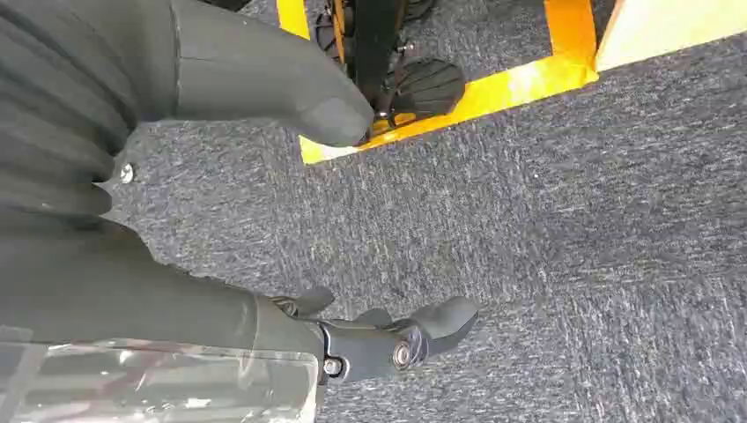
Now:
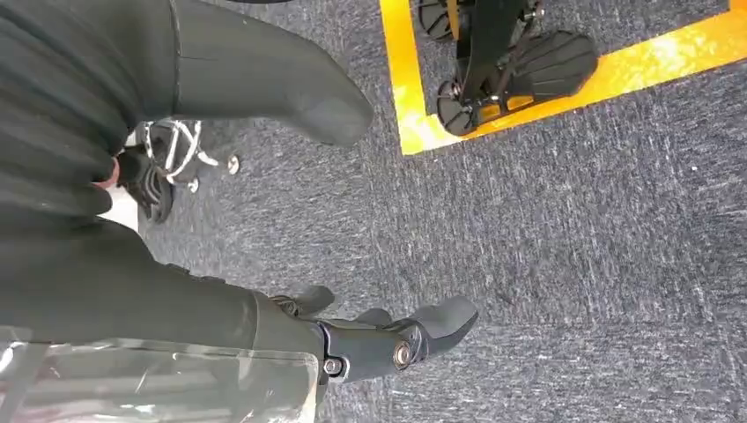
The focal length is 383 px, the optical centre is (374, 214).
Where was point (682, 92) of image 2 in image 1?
[525, 116]
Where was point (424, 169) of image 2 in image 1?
[323, 177]
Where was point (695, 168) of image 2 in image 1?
[536, 176]
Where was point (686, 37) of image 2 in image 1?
[526, 72]
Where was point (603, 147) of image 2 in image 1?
[472, 158]
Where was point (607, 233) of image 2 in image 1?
[477, 230]
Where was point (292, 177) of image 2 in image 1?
[194, 186]
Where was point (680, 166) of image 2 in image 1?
[526, 174]
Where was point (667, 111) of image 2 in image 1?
[516, 130]
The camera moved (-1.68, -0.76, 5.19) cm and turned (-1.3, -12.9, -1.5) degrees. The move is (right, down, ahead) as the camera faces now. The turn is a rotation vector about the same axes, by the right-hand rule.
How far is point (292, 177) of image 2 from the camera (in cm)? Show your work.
Match in image 1: (194, 186)
Lens distortion: small
With the camera's turn undone = (194, 186) rotated by (1.3, 12.9, 1.5) degrees = (291, 176)
Shift in x = 291 − 292 = -1 px, too small to triangulate
Estimated depth ≈ 87.3 cm
